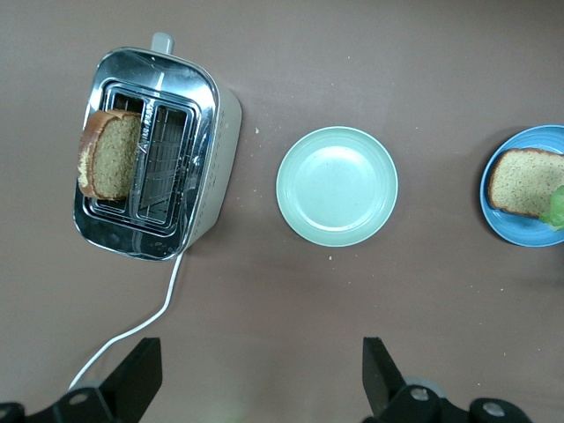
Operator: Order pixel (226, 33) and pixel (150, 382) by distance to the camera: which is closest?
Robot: Pixel (150, 382).
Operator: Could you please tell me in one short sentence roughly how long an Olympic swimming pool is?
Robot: An Olympic swimming pool is 50 metres long.
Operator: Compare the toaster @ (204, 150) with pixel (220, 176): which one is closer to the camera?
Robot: The toaster @ (204, 150).
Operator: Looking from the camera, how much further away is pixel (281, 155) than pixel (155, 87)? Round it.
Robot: 0.19 meters.
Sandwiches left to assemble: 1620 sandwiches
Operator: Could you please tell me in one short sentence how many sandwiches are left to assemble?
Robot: There are 1620 sandwiches left to assemble.
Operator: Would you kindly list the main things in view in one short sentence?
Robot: There is a toaster with a slice of bread and a white cord, an empty pale green plate, a blue plate with bread and something green, and two dark gripper parts.
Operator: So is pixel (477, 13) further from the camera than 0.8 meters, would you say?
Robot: No.
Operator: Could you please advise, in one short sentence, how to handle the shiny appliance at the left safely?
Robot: Please avoid touching its metal top in case it is hot, and take care not to pull on its cord.
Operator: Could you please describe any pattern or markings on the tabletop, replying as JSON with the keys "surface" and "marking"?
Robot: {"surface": "tabletop", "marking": "a few small, pale specks scattered on a plain surface"}
